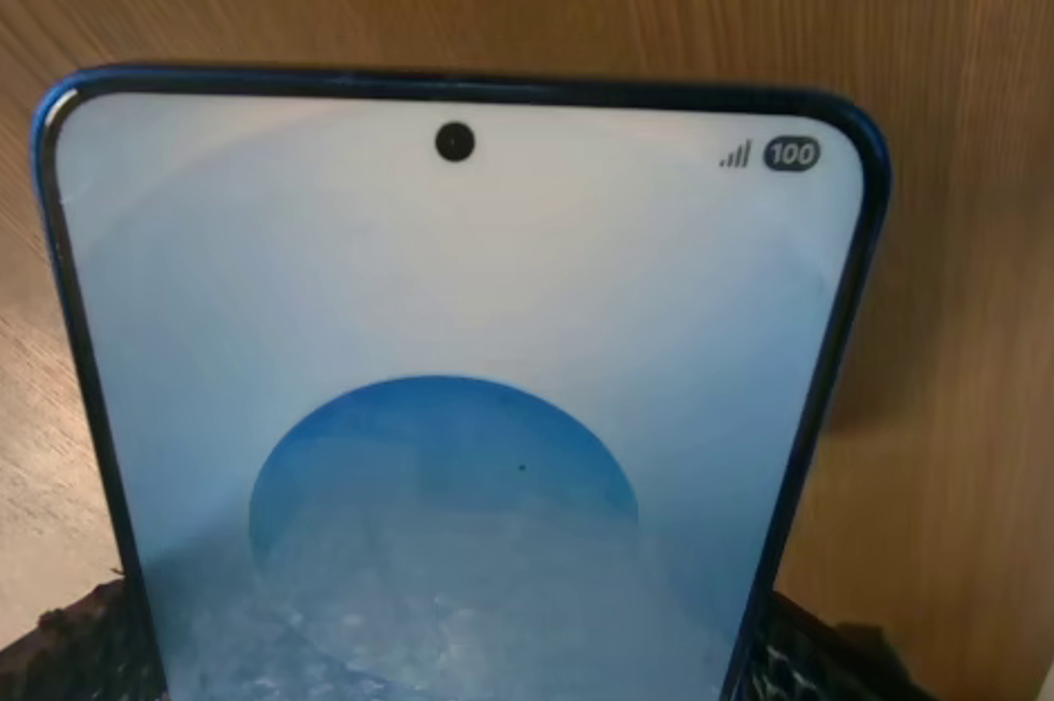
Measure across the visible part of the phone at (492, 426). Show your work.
Physical size ≈ 7.5 cm
Edges: (89, 415), (815, 435)
Size in the image = √((815 - 89)² + (435 - 415)²) = 726 px
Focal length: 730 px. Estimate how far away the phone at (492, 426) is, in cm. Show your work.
Distance from the camera = focal length · physical size / size in the image = 730 · 7.5 / 726 = 7.5 cm
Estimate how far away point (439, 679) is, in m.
0.090
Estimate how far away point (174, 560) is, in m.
0.084
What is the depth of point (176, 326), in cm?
7.2
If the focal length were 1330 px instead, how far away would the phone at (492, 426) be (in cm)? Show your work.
Distance from the camera = focal length · physical size / size in the image = 1330 · 7.5 / 726 = 13.7 cm
